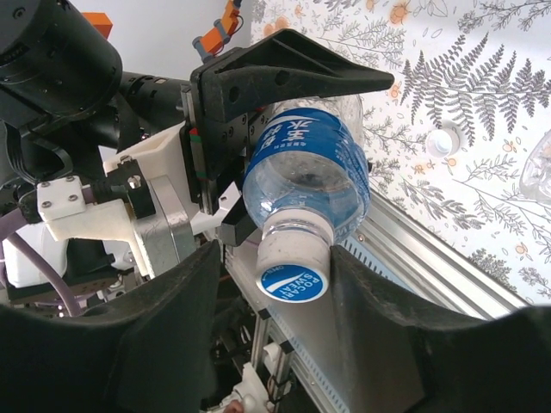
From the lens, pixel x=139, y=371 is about 6.4 cm away.
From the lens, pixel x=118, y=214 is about 13.8 cm away.
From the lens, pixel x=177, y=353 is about 8.8 cm away.
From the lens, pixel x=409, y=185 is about 41.5 cm away.
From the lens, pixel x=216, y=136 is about 18.2 cm away.
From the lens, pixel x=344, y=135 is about 16.9 cm away.
